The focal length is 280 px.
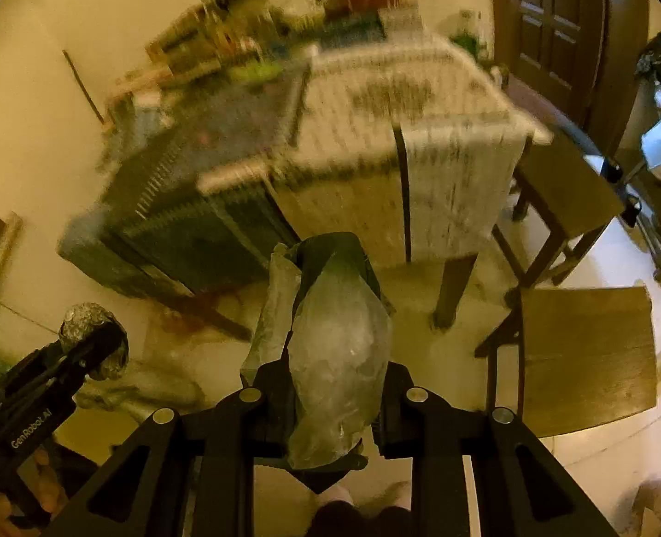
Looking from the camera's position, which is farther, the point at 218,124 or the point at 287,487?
the point at 287,487

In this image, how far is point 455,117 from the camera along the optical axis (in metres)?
0.216

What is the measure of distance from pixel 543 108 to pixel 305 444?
6.288ft

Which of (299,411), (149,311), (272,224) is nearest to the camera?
(299,411)

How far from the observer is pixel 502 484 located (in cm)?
4.2

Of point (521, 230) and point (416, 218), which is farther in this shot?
point (521, 230)

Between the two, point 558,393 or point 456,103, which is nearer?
point 456,103

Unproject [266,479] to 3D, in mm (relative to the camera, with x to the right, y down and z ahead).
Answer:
(-206, 675, 704)

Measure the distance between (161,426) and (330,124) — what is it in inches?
10.90

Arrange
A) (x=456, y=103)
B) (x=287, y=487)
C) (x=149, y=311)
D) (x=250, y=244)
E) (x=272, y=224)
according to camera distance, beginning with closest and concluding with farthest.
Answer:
(x=456, y=103) → (x=272, y=224) → (x=250, y=244) → (x=287, y=487) → (x=149, y=311)

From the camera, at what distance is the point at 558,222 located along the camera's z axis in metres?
0.418

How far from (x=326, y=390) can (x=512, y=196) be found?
114.2 centimetres

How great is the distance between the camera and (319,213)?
29.7cm

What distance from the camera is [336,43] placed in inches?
15.79

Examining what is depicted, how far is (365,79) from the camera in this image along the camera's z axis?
0.291 m

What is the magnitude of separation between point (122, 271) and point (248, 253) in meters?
0.266

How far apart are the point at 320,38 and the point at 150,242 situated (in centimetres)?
47.3

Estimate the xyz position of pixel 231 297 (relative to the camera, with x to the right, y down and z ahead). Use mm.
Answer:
(-381, 111, 1048)

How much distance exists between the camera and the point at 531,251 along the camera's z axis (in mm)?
810

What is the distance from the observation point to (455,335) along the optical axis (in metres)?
0.788

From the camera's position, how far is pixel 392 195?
0.269 meters

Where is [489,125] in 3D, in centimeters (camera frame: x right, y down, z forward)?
(14.2, -12.9, 20.1)

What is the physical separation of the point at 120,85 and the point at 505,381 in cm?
140.0
